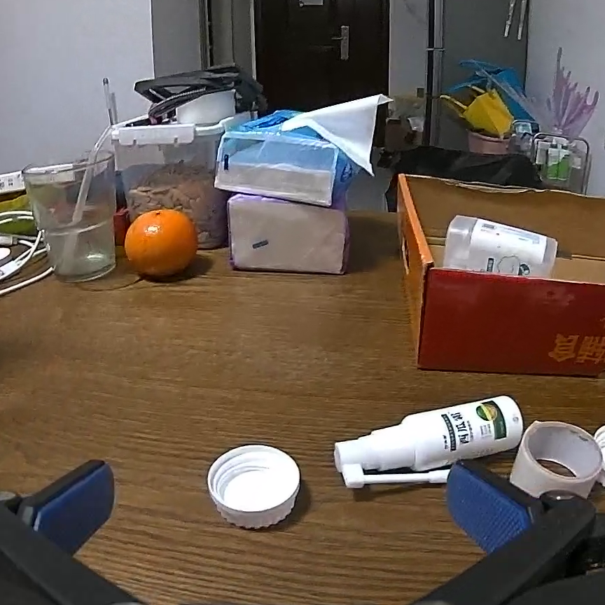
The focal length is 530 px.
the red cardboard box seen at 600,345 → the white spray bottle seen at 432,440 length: 15 cm.
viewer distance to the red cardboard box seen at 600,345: 29 cm.
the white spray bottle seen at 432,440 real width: 4 cm.
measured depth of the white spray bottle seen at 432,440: 23 cm.
